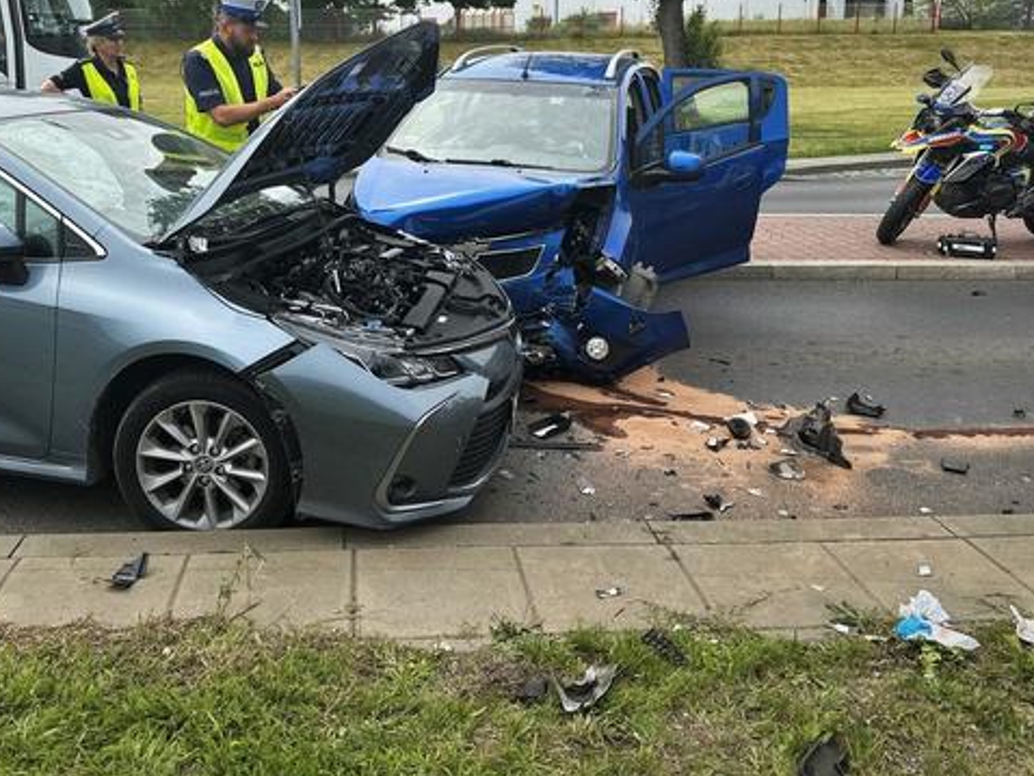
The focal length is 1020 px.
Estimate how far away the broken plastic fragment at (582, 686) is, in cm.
258.6
